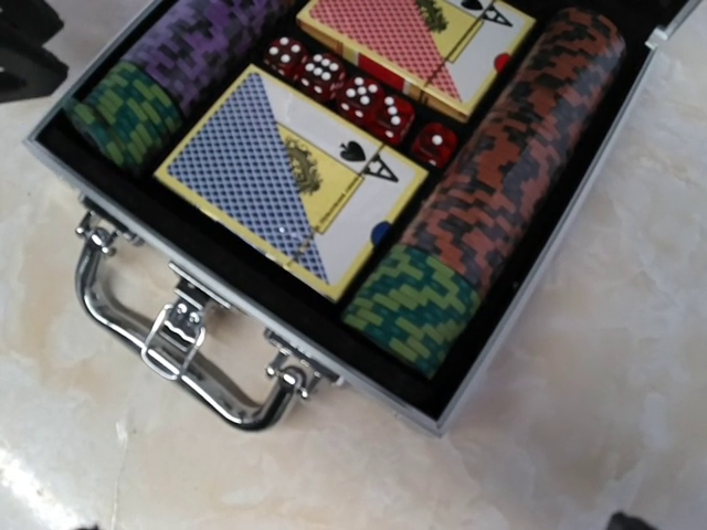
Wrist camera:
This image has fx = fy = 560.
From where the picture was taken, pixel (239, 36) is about 0.23 m away.
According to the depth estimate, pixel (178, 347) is 0.21 m from the camera.
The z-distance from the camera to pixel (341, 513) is 0.21 m.
